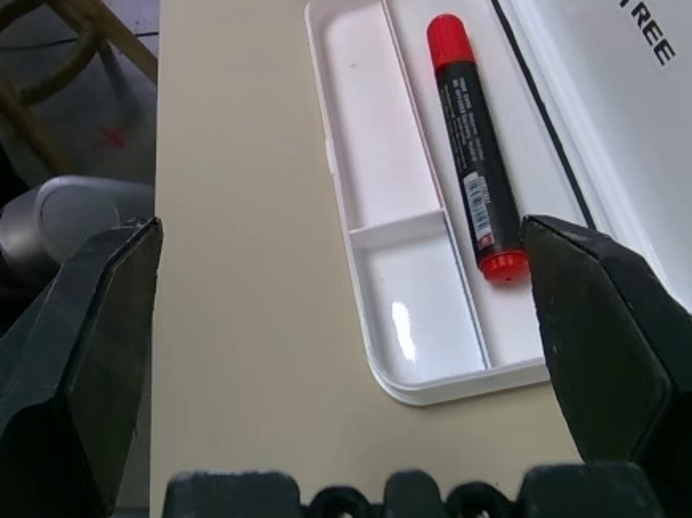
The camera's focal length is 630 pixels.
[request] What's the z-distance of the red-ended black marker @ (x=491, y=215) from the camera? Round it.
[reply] around 9 inches
